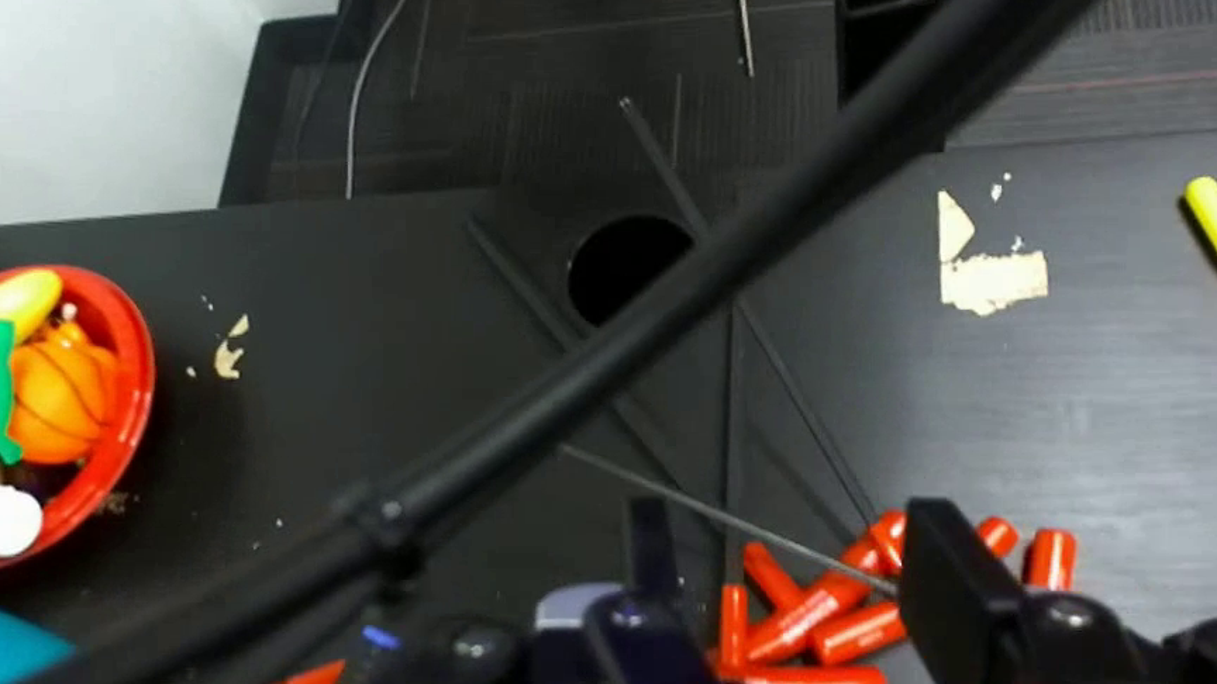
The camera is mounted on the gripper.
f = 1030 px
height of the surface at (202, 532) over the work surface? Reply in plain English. It's 0.0 cm up.
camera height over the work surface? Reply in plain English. It's 47.6 cm up.
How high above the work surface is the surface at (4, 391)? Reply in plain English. Its height is 9.6 cm.
